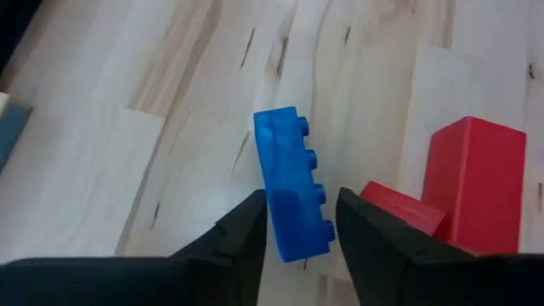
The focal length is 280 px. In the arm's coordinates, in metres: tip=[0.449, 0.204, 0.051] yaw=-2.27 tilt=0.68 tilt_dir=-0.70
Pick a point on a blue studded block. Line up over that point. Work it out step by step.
Blue studded block: pixel (293, 183)
Where the gripper would land: (299, 204)
Offset right in the picture ≈ -0.003 m
Offset up in the picture ≈ 0.008 m
Picture right, in the arm's axes = (cos(yaw), sin(yaw)) = (cos(-2.27), sin(-2.27)) = (-0.644, -0.765)
Picture up, in the arm's axes = (-sin(yaw), cos(yaw)) = (0.765, -0.644)
Move = offset right * picture right + offset up * picture up = -0.003 * (-0.644, -0.765) + 0.008 * (0.765, -0.644) = (0.008, -0.003) m
Target = tip + move = (0.449, 0.204) + (0.008, -0.003) = (0.457, 0.201) m
Distance to move = sqrt(0.008^2 + (-0.003)^2) = 0.009 m
Lined up to begin with (within 0.02 m)? 0.009 < 0.02, so yes
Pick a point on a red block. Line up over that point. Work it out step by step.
Red block: pixel (476, 183)
Where the gripper would land: (299, 204)
Offset right in the picture ≈ 0.080 m
Offset up in the picture ≈ 0.010 m
Picture right, in the arm's axes = (cos(yaw), sin(yaw)) = (cos(-2.27), sin(-2.27)) = (-0.644, -0.765)
Picture up, in the arm's axes = (-sin(yaw), cos(yaw)) = (0.765, -0.644)
Move = offset right * picture right + offset up * picture up = 0.080 * (-0.644, -0.765) + 0.010 * (0.765, -0.644) = (-0.044, -0.068) m
Target = tip + move = (0.449, 0.204) + (-0.044, -0.068) = (0.405, 0.136) m
Distance to move = sqrt((-0.044)^2 + (-0.068)^2) = 0.081 m
Lined up to begin with (within 0.02 m)? 0.081 >= 0.02, so no
